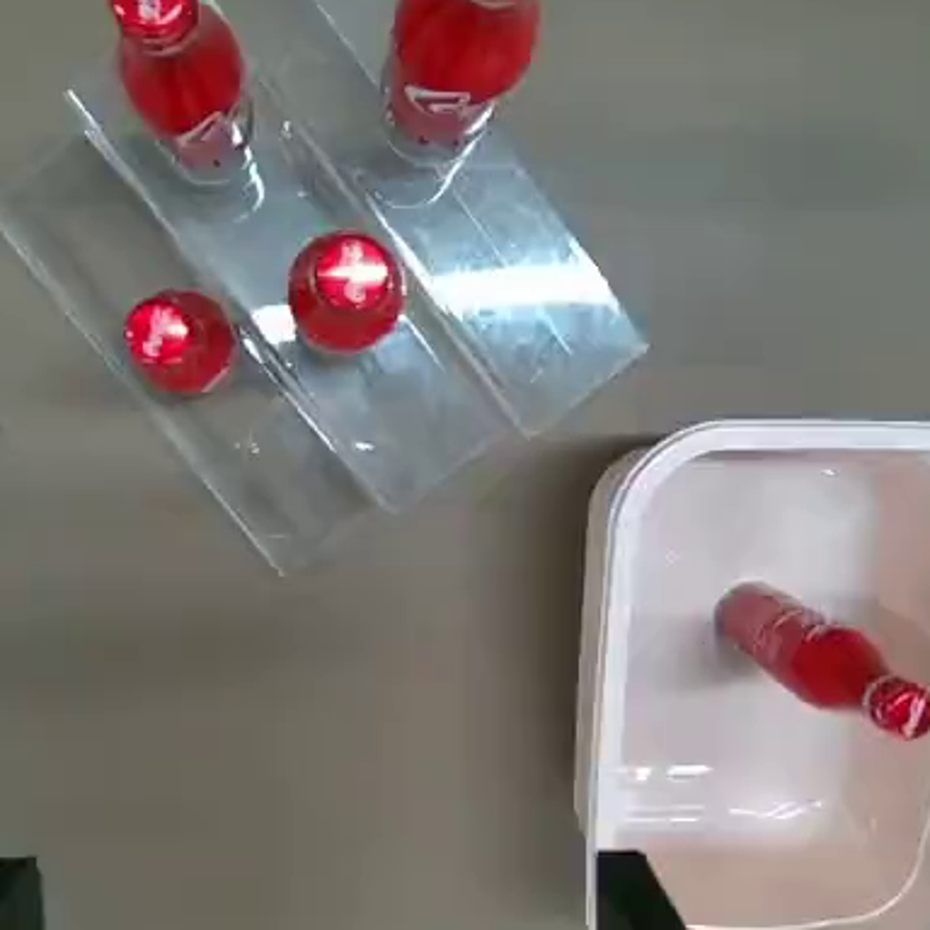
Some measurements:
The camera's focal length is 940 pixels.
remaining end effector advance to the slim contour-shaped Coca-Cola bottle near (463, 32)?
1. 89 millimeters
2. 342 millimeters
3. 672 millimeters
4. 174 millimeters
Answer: 4.
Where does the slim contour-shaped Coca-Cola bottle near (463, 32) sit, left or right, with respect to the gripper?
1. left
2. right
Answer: 2.
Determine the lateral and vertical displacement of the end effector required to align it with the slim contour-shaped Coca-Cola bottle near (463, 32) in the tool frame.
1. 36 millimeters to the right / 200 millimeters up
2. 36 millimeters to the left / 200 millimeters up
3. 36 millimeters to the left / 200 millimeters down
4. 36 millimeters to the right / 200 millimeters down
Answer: 1.
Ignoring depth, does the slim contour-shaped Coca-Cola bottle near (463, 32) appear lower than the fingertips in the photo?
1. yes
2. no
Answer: 2.
